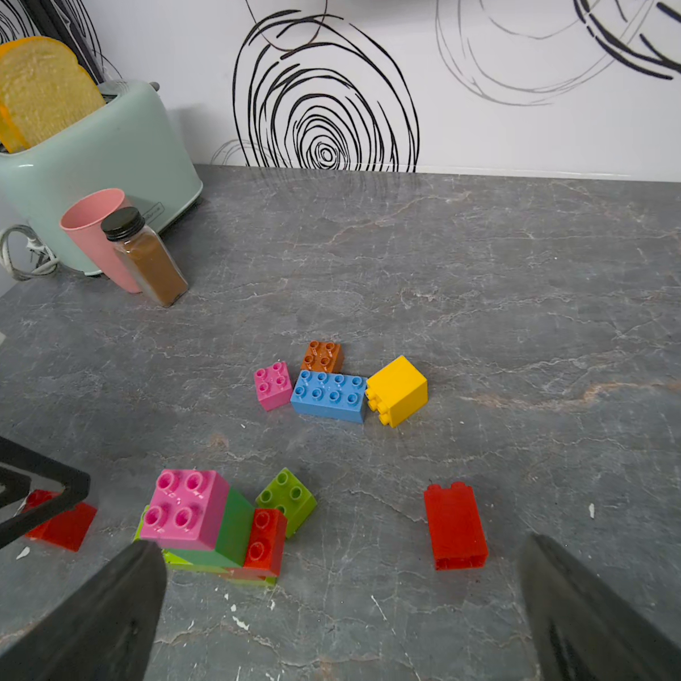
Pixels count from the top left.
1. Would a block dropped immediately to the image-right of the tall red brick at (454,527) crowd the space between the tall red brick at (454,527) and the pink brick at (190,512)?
no
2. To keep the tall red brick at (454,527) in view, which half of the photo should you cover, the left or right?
left
